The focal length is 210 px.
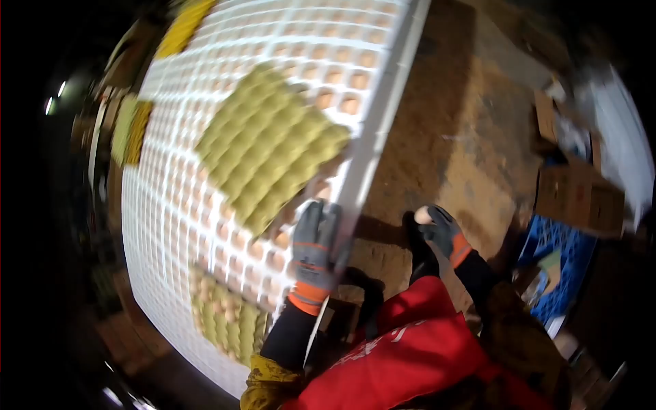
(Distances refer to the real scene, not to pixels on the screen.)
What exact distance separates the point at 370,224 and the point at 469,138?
86.0 centimetres

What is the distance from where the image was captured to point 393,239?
1.263 meters

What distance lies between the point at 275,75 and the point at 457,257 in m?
0.560

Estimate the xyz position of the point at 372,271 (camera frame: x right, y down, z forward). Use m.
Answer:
(0.148, 0.385, 1.298)

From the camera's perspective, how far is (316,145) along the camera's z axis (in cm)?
36.0

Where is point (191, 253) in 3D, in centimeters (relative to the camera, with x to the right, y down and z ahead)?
(-48.7, 13.3, 50.8)

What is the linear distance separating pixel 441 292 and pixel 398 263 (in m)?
0.701

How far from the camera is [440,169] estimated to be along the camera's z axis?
1.187 metres

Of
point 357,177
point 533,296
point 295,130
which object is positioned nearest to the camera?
point 295,130

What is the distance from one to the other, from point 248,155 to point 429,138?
1103 mm

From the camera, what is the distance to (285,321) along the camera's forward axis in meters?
0.315

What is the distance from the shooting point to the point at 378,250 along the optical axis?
4.215ft

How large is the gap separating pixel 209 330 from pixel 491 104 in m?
1.937

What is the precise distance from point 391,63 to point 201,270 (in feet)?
2.478

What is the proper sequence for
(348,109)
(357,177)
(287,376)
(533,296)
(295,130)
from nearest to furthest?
(287,376) → (295,130) → (348,109) → (357,177) → (533,296)

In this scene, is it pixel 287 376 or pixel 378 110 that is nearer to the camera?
pixel 287 376

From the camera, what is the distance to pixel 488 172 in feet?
3.688

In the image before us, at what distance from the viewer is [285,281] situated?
442 millimetres

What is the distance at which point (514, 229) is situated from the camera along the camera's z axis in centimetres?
114.7

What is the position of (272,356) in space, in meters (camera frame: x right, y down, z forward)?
(-0.140, 0.265, 0.297)

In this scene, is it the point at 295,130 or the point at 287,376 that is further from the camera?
the point at 295,130

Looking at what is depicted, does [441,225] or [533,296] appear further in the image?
[533,296]

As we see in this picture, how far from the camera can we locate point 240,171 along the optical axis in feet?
1.284
